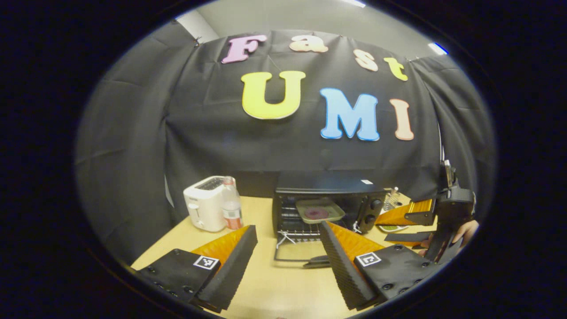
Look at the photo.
(1) how far away is point <294, 232> from point <234, 170>
Report lengths in inches.
Solution: 19.3 in
(2) What depth would a depth sensor at the camera report for point <294, 232> (inches)?
Solution: 16.3 in
(3) the depth at point <207, 153> (inches)?
Solution: 28.0 in
